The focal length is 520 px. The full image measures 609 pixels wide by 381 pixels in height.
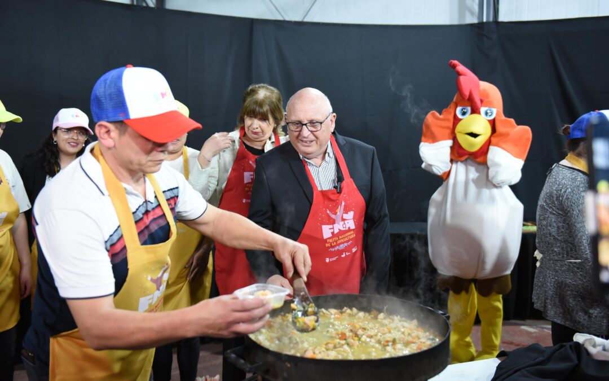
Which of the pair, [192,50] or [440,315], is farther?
[192,50]

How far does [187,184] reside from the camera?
2100 millimetres

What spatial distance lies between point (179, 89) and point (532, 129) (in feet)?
12.4

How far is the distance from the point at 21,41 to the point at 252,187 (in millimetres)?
2514

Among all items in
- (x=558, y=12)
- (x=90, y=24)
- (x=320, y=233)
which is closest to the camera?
(x=320, y=233)

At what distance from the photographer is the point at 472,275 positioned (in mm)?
3500

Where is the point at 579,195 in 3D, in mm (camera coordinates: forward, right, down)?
(2660, 1413, 26)

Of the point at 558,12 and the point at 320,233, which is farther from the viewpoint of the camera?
the point at 558,12

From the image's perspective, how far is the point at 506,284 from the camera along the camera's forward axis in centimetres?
356

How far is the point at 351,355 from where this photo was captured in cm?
198

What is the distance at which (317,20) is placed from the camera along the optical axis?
5.91 m

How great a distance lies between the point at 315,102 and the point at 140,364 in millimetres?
1521

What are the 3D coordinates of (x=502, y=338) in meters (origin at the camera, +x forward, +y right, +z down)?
(4.62, 1.76, 1.32)

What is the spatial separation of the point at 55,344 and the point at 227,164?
1829 millimetres

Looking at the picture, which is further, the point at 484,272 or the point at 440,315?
the point at 484,272

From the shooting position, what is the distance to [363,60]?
548 cm

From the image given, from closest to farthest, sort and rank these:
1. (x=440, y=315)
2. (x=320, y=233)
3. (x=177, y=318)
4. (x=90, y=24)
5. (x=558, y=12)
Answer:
(x=177, y=318) < (x=440, y=315) < (x=320, y=233) < (x=90, y=24) < (x=558, y=12)

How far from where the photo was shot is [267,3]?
5699mm

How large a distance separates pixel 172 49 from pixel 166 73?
22 centimetres

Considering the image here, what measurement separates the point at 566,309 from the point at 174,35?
3.88 meters

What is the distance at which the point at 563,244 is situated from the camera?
2.75 meters

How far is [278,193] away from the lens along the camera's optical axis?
9.02ft

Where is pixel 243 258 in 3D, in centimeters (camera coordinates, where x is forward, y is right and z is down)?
(324, -38, 43)
